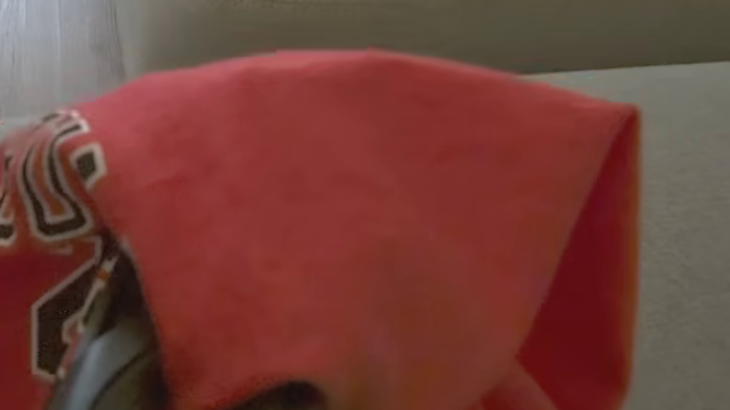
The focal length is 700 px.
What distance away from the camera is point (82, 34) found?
950 mm

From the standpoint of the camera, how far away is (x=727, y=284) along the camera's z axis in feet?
1.118

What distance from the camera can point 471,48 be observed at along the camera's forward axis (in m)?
0.549

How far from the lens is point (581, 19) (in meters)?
0.581

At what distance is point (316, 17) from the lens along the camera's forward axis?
505 millimetres

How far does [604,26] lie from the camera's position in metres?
0.589

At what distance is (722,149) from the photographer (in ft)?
1.369
